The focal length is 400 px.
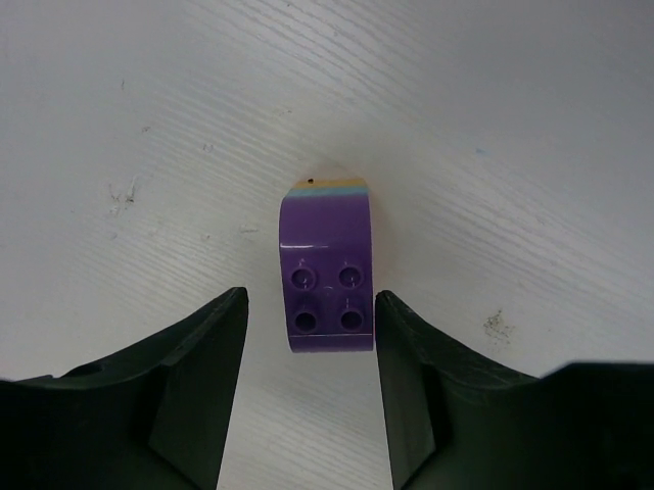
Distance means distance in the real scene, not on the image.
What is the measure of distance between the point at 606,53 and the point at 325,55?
0.12m

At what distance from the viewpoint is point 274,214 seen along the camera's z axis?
19.0 centimetres

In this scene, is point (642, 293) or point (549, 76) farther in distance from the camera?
point (642, 293)

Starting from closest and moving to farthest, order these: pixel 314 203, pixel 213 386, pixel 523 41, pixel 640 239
pixel 213 386 < pixel 314 203 < pixel 523 41 < pixel 640 239

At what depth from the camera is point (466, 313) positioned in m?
0.20

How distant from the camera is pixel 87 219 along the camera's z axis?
0.642 feet

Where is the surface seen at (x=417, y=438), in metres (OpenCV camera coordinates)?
(0.018, 0.037, 0.077)

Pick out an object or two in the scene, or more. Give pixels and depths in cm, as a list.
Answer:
- purple brick [327,267]: 13.5 cm

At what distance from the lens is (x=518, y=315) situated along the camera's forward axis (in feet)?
0.66

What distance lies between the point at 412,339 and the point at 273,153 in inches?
4.61

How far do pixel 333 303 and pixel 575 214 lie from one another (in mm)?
127

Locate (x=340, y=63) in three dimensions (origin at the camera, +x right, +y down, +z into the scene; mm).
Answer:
(7, -80, 168)

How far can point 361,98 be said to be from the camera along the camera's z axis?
0.17 m

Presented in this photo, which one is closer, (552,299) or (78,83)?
(78,83)

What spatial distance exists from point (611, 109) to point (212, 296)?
0.663ft

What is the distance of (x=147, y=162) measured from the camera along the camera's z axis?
0.608 feet

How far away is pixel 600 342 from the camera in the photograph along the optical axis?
20.2cm

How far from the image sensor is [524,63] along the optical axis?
0.540ft
